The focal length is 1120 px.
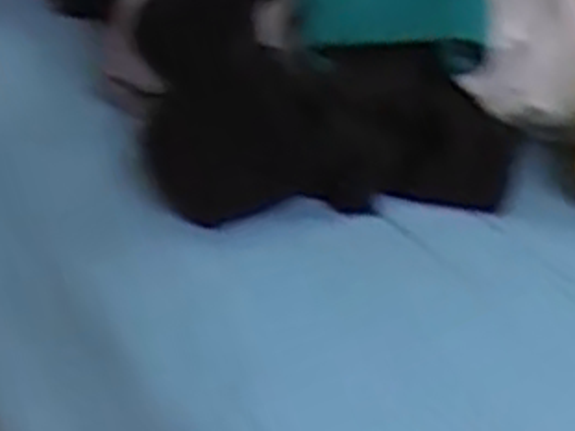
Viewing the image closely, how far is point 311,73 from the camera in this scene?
857 millimetres

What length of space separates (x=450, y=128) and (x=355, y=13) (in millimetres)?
116

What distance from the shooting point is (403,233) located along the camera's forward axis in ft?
2.78

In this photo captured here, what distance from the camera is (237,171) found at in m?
0.93

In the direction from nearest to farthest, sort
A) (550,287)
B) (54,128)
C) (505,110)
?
1. (550,287)
2. (505,110)
3. (54,128)

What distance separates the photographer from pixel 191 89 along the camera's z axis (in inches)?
36.53

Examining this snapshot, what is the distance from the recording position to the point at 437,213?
33.34 inches

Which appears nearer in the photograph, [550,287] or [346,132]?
[550,287]

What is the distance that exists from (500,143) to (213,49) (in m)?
0.24

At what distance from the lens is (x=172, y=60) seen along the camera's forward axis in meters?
0.93

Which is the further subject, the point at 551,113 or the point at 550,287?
the point at 551,113

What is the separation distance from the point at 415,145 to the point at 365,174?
0.152 ft

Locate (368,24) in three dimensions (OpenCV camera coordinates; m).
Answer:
(0.064, -0.147, 0.881)

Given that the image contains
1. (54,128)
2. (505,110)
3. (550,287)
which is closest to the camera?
(550,287)

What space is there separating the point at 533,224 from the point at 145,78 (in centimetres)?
34.0

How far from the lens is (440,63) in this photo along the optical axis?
861mm

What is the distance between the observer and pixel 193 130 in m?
0.93

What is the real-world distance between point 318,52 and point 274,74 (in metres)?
0.06

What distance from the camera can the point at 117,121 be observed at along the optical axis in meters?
0.95

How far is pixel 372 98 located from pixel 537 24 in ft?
0.47

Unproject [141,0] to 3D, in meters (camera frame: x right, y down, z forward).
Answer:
(-0.125, -0.184, 0.991)

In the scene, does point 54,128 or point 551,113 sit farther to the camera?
point 54,128

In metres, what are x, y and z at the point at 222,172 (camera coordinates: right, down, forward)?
(-0.052, -0.034, 0.926)
